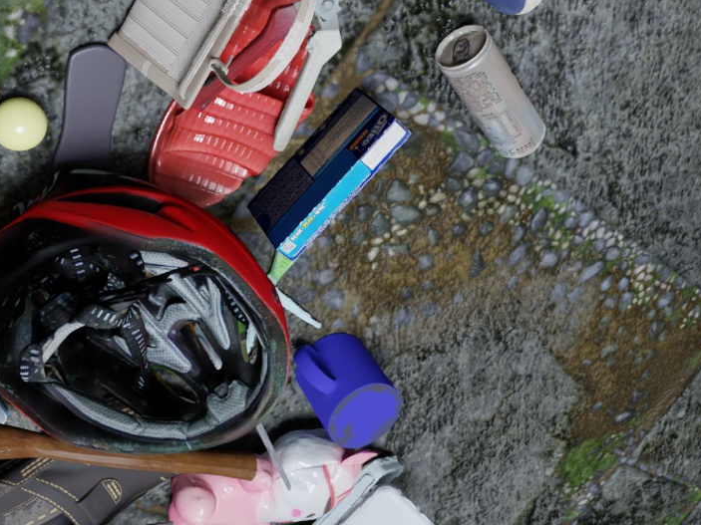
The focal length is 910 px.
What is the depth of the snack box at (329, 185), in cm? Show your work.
Edges: (385, 109), (266, 236)
True size ≈ 15.1 cm
Size in pixels = √((385 − 266)² + (236 − 109)²) = 174 px
Distance = focal length × true size ÷ size in pixels = 910 × 15.1 ÷ 174 = 79.0 cm
